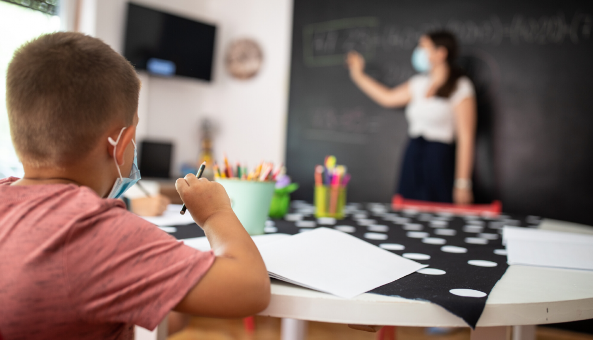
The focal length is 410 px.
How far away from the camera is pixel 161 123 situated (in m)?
3.21

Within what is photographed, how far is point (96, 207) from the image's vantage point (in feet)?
1.40

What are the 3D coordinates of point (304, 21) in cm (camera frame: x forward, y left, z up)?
(304, -6, 109)

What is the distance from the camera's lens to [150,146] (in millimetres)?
2994

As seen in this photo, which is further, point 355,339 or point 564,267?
point 355,339

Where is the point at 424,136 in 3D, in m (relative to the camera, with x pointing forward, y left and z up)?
(2.45, -0.76, 0.20)

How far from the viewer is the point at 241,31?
337 cm

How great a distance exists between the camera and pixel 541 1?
2.25 metres

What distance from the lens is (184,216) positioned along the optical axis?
1024 mm

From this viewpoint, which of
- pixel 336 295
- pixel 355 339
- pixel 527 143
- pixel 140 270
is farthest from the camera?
pixel 527 143

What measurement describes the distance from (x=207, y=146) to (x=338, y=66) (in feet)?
4.02

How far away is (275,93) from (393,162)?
1110mm

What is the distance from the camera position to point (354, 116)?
9.21 feet

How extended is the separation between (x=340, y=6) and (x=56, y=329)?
9.42ft

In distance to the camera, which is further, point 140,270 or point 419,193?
point 419,193

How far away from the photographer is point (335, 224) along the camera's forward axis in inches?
42.3

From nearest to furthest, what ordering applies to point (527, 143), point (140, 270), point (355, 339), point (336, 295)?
point (140, 270) → point (336, 295) → point (355, 339) → point (527, 143)

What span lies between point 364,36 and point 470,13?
669mm

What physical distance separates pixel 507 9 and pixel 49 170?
2.54m

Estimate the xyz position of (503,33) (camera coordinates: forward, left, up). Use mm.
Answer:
(2334, -1169, 772)

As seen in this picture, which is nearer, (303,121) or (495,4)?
(495,4)

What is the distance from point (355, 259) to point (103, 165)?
0.38 metres

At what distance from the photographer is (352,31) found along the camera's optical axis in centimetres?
285
